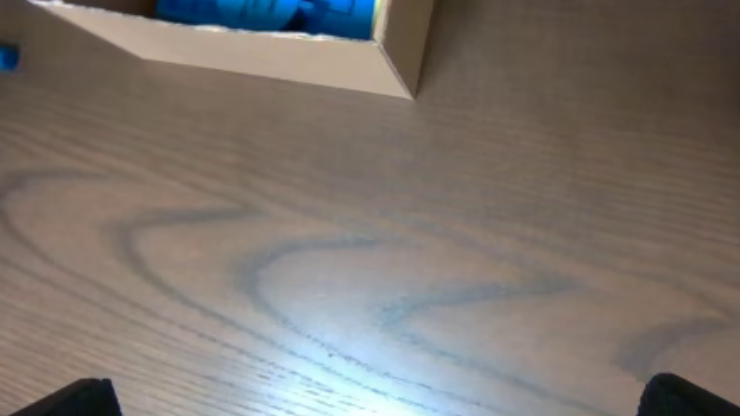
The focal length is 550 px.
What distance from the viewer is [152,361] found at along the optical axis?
14.28 inches

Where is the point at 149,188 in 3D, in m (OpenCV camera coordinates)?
(-0.149, -0.013, 0.370)

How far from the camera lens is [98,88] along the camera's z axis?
1.258 feet

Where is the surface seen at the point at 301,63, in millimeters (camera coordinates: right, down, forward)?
(-37, -78, 298)

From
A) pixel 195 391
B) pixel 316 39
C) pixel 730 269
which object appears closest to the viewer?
pixel 316 39

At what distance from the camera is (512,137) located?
1.049 ft

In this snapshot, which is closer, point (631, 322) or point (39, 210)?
point (631, 322)

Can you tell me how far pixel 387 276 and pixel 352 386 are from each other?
0.232 ft

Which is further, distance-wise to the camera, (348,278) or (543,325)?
(348,278)

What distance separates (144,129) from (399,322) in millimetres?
215

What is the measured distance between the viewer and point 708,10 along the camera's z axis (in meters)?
0.30

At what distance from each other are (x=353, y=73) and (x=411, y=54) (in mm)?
34

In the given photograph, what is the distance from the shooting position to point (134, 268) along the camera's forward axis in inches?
14.55

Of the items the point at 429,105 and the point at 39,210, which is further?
the point at 39,210

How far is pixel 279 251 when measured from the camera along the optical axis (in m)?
0.35

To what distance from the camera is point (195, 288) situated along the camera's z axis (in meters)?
0.36

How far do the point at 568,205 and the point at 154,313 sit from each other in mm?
272

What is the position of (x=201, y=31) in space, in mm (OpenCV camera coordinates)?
(-80, -84, 263)

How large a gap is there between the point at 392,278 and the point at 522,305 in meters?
0.08

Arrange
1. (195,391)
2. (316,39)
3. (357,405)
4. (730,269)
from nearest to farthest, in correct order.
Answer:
(316,39), (730,269), (357,405), (195,391)

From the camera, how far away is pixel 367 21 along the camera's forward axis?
1.080ft

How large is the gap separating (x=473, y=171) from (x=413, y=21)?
0.09 m

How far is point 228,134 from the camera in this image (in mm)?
360
